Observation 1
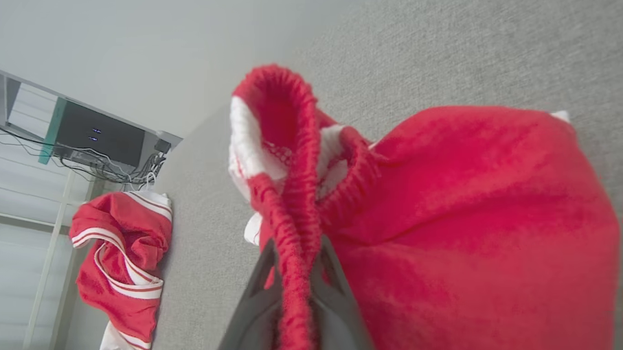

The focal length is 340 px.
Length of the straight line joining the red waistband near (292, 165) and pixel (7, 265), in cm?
298.7 centimetres
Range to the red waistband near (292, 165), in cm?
It's about 9.8 centimetres away.
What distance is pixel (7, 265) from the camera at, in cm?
The camera is 212.6 centimetres from pixel (7, 265).
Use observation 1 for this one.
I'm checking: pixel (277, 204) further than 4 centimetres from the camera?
yes
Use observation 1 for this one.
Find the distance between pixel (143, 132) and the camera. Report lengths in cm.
Somewhere near 195.9 centimetres.
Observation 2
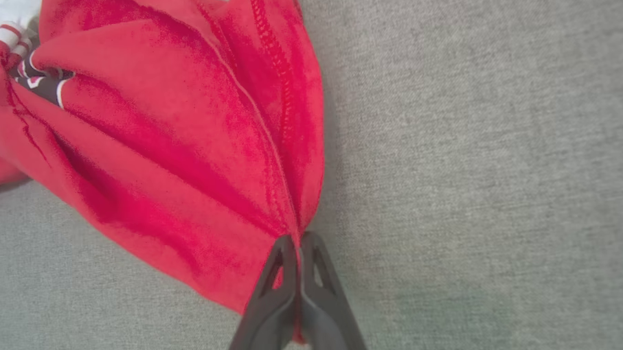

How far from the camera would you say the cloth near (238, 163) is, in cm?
Its depth is about 14.0 centimetres.
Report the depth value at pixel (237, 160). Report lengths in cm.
That's 14.0 centimetres.
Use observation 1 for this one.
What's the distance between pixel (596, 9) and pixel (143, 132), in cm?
Looks like 212.6 centimetres.
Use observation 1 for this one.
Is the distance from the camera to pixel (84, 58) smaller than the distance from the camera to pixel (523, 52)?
no
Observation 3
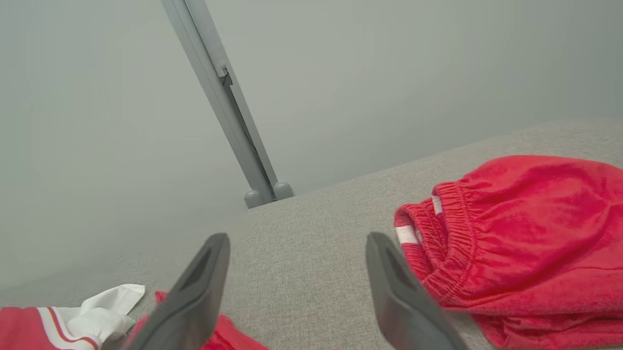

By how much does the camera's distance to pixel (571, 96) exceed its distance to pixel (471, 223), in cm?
Roughly 43.9 centimetres.
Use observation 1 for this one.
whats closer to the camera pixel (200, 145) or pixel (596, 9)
That's pixel (596, 9).
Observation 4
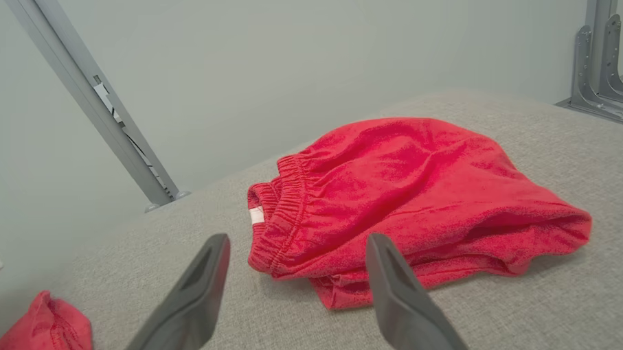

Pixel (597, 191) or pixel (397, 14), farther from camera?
Pixel (397, 14) is further.
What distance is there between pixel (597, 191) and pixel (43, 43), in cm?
Around 72.1 centimetres.
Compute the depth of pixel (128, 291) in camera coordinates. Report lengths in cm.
The depth is 24.5 centimetres.
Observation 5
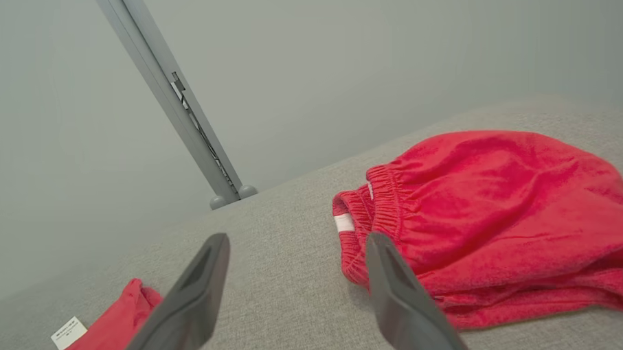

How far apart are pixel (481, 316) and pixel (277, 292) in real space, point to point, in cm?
Roughly 13.0 centimetres in a straight line.
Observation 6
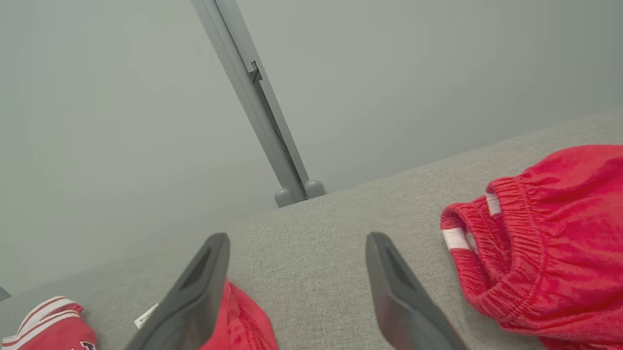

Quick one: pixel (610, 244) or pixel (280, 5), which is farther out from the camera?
Pixel (280, 5) is further away.
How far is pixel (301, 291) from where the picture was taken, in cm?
The depth is 25.7 centimetres.
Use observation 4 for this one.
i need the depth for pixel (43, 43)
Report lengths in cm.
53.5 centimetres.
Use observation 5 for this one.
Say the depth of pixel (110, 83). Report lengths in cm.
Roughly 60.8 centimetres from the viewpoint.
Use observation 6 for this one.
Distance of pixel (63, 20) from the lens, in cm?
It's about 59.3 centimetres away.
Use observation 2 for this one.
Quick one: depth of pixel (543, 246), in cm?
Roughly 10.6 centimetres.
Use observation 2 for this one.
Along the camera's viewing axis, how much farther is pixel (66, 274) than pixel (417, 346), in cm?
I'd say 6.8 centimetres.
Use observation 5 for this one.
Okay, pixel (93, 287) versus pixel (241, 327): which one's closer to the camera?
Pixel (241, 327), I think.
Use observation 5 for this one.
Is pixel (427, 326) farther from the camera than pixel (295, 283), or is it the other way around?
Pixel (295, 283) sits farther back.
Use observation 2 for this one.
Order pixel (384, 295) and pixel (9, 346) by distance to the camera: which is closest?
Pixel (384, 295) is nearer.
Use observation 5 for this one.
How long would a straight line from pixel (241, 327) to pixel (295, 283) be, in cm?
About 4.9 centimetres apart.
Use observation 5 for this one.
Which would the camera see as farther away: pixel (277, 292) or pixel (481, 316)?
It would be pixel (277, 292).
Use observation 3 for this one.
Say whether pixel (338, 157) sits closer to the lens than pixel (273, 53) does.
no
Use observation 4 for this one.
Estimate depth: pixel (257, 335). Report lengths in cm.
Its depth is about 17.5 centimetres.
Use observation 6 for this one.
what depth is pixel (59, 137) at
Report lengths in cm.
Estimated at 68.9 centimetres.
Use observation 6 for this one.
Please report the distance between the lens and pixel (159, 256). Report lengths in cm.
It's 41.4 centimetres away.
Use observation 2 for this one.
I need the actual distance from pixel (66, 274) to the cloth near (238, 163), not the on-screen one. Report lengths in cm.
Around 13.4 centimetres, point to point.
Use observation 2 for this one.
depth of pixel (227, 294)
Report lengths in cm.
Pixel (227, 294) sits about 13.2 centimetres away.
